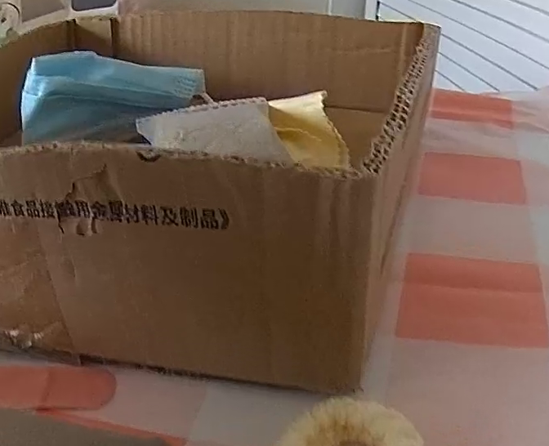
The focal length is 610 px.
Query: distance from camera to the surface at (489, 14)? Measure in m.
Result: It's roughly 0.596 metres from the lens.
Query: How much distance separates the camera from the surface at (353, 333)? Measure in m.
Result: 0.163 metres, roughly.
Query: the camera and the surface at (141, 164) less than 0.2 metres apart? Answer yes or no.
Result: Yes.
Query: Determine whether the surface at (535, 417) is positioned farther from the camera than the surface at (37, 78). Answer yes or no.
Result: No.
